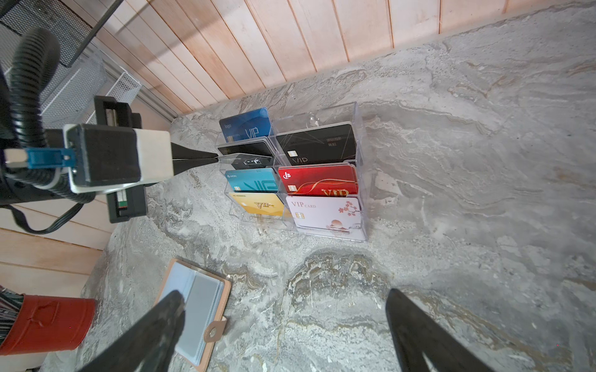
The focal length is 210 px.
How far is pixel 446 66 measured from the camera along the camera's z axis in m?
0.27

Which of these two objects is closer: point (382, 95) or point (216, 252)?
point (382, 95)

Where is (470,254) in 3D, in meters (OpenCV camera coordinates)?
(0.166, 0.059, 0.185)

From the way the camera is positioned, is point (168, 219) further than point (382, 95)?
Yes

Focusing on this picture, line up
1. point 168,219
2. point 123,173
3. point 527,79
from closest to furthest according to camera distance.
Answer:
point 123,173 → point 527,79 → point 168,219

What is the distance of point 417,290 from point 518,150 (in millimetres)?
159

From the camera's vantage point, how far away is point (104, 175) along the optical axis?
4.43 inches

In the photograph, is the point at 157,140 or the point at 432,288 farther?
the point at 432,288

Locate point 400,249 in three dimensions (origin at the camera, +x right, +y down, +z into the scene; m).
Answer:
(0.120, 0.064, 0.214)

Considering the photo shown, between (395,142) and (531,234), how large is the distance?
5.60 inches

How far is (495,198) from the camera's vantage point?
7.57 inches

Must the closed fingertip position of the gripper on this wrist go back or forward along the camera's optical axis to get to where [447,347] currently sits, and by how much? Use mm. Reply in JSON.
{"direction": "back", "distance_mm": 30}

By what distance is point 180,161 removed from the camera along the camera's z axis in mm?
210

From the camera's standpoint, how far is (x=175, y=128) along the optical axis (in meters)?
0.67

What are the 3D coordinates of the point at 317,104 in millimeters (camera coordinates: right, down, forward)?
(59, -131, 372)

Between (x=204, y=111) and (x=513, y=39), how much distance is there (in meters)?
0.62

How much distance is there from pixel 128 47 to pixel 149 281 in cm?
56.1

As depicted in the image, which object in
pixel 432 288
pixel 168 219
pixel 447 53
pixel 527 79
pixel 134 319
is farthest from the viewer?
pixel 168 219

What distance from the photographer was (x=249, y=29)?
1.375 feet

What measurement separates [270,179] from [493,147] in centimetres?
23.7

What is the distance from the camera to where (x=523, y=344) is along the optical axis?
15.0 centimetres

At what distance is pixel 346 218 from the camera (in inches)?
8.95

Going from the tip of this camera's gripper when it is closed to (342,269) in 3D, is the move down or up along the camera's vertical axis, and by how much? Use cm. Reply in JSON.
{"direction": "down", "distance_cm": 4.1}

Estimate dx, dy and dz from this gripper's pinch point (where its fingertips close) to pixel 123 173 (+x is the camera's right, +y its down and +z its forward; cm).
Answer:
(-9.0, -5.5, 2.5)

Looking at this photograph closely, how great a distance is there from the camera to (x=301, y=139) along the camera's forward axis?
226 mm

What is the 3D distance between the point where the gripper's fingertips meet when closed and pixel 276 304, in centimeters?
18.5

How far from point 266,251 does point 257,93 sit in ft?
1.17
